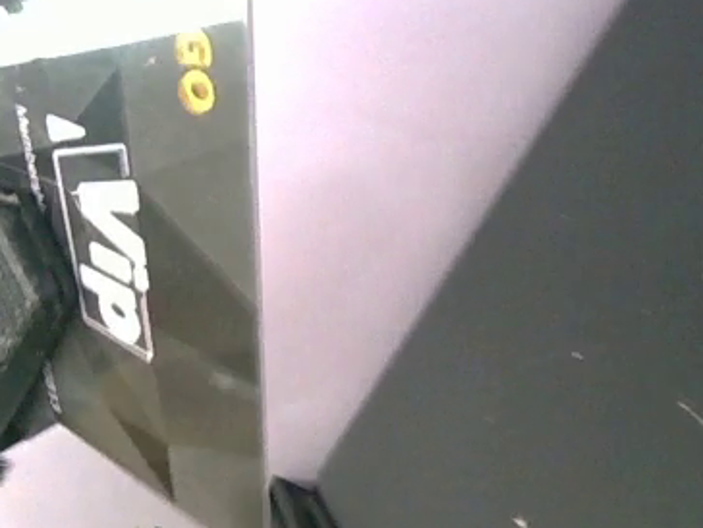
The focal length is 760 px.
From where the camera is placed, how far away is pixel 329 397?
747mm

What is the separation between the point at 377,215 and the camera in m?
0.717

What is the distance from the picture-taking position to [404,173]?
28.17 inches

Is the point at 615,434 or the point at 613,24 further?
the point at 613,24

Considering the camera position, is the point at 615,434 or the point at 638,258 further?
the point at 638,258

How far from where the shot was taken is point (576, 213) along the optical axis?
56.2cm

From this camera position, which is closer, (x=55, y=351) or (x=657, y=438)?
(x=55, y=351)

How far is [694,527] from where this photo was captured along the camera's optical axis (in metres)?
0.351

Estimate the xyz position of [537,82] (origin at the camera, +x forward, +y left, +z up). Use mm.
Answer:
(734, -181, 175)

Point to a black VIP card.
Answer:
[161,176]

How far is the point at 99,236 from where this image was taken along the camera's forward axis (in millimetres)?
111

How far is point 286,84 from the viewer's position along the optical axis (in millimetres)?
667

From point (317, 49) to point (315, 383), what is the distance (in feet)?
1.017

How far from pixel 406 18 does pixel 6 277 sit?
2.033 feet

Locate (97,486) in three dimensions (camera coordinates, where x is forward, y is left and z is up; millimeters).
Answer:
(692, 231, -203)

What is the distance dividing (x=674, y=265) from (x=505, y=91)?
324 millimetres

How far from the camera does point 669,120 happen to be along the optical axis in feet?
1.735

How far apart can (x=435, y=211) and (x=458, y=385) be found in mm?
215
